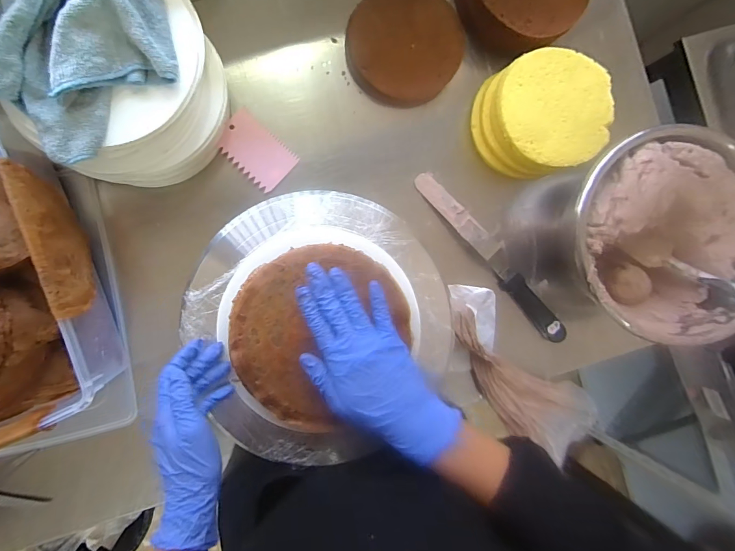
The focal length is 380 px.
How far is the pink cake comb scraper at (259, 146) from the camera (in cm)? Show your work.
Edges: (226, 125), (284, 178)
Physical size ≈ 11.3 cm
Size in the image = √((284 − 226)² + (178 − 125)²) = 79 px
Depth = focal length × physical size / size in the image = 380 × 11.3 / 79 = 54.4 cm
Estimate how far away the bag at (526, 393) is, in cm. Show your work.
Edges: (448, 286), (588, 435)
Physical size ≈ 28.6 cm
Size in the image = √((588 − 448)² + (435 − 286)²) = 204 px
Depth = focal length × physical size / size in the image = 380 × 28.6 / 204 = 53.3 cm
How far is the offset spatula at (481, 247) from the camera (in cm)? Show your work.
Edges: (422, 173), (564, 339)
Physical size ≈ 31.8 cm
Size in the image = √((564 − 422)² + (339 − 173)²) = 218 px
Depth = focal length × physical size / size in the image = 380 × 31.8 / 218 = 55.4 cm
